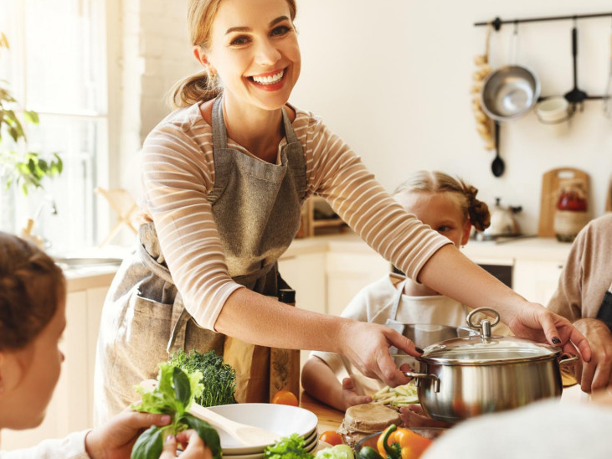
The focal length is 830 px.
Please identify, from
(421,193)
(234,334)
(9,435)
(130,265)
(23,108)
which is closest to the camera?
(234,334)

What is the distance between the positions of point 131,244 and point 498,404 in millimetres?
3013

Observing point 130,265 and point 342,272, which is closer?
point 130,265

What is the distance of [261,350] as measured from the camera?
166 cm

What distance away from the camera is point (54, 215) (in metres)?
3.79

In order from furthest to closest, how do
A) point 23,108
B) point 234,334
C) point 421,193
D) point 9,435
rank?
point 23,108 > point 9,435 > point 421,193 > point 234,334

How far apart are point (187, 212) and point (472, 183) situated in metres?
3.15

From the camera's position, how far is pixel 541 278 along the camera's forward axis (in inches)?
147

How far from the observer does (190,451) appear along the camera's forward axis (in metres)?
1.07

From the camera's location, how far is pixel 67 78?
3832mm

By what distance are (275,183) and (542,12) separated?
3010 mm

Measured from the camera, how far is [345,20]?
15.8ft

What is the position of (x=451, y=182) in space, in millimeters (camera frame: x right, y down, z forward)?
(404, -131, 2300)

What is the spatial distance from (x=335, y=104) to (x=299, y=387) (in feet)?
10.7

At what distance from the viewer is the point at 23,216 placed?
363cm

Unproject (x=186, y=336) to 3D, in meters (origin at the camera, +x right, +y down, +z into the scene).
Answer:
(-0.25, 0.22, 1.73)

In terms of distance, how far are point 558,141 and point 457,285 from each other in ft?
9.11

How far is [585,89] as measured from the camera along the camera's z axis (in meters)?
4.18

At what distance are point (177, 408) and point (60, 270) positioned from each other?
0.27 m

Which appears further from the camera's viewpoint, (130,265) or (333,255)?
(333,255)

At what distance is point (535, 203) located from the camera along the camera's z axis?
4348mm

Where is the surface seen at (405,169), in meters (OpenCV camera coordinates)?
(0.56, -0.34, 4.68)

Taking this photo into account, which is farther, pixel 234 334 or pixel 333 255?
pixel 333 255
